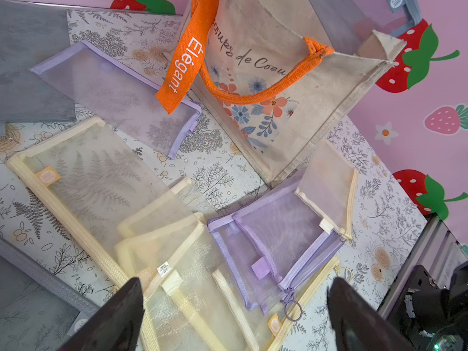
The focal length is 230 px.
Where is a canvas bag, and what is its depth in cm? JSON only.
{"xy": [276, 106], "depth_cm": 33.9}
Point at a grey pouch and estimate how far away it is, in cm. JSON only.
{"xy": [15, 34], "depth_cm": 36.6}
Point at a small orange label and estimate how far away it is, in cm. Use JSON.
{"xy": [47, 176], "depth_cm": 28.6}
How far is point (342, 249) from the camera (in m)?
0.436
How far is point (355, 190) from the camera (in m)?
0.496
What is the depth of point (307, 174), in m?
0.457
